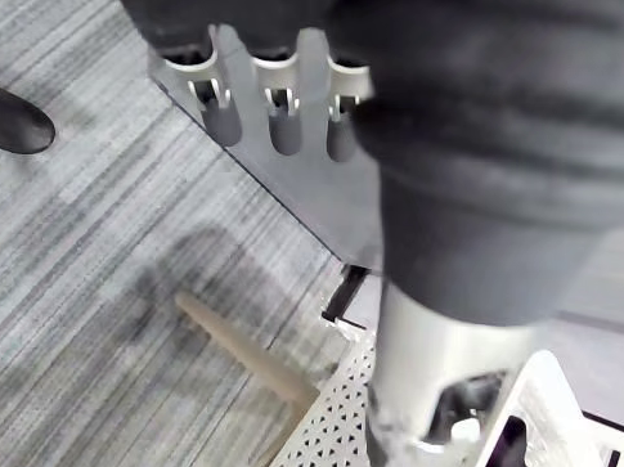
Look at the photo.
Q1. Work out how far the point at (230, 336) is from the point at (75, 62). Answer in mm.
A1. about 429 mm

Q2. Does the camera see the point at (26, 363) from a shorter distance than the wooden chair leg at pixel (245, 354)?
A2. no

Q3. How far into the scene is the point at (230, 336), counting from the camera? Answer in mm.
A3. about 499 mm

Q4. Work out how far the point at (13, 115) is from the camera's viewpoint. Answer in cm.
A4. about 48.6 cm

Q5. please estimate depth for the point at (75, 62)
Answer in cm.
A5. about 55.2 cm

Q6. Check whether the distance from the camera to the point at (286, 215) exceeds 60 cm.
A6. yes

